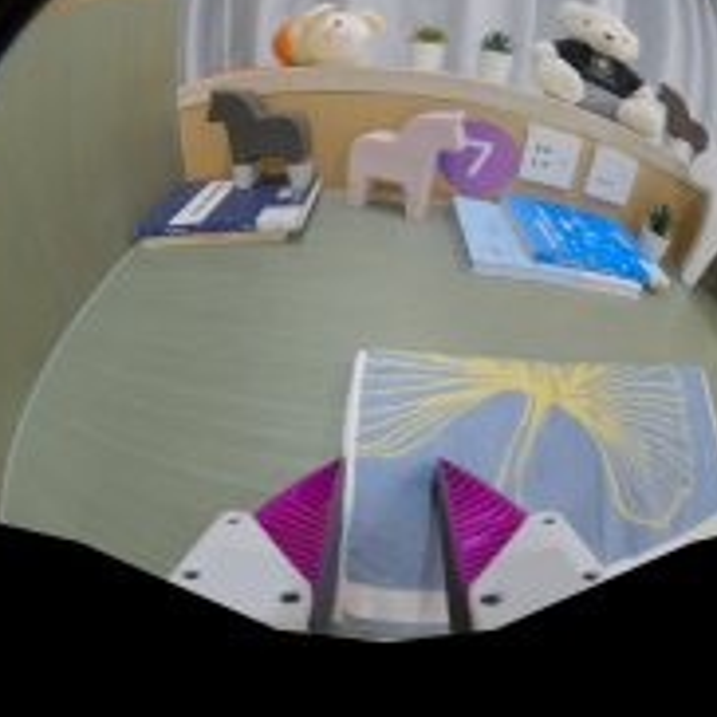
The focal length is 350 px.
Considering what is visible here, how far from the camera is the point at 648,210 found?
388 mm

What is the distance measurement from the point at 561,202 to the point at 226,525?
1.857 feet

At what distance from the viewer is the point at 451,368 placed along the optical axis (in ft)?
0.844

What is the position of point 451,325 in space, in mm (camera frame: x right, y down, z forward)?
(80, -29, 292)

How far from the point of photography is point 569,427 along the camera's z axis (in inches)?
8.20

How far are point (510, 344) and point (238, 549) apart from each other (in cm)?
26.1

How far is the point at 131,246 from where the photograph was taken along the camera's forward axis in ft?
1.233

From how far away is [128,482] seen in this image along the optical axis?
0.188 m

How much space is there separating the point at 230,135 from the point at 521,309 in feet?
1.339

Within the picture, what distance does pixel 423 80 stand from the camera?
13.09 inches

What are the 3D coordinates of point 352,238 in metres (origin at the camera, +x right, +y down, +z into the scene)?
(-0.008, -0.139, 0.385)

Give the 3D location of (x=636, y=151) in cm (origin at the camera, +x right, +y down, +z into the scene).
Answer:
(42.9, -31.5, 32.3)

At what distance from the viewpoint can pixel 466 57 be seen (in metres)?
0.535

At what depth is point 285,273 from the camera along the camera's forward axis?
33.6cm

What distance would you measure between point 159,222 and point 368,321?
30.9 centimetres

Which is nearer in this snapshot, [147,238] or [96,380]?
[96,380]

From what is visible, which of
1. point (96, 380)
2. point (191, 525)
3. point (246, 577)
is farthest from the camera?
point (96, 380)

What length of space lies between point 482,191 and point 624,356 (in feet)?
1.021

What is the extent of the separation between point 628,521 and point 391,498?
16.2cm

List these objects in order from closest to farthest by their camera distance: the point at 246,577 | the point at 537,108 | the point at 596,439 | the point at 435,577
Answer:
the point at 246,577 → the point at 435,577 → the point at 596,439 → the point at 537,108

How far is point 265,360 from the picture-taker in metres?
0.263

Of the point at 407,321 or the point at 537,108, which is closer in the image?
the point at 407,321

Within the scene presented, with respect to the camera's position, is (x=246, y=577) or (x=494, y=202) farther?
(x=494, y=202)
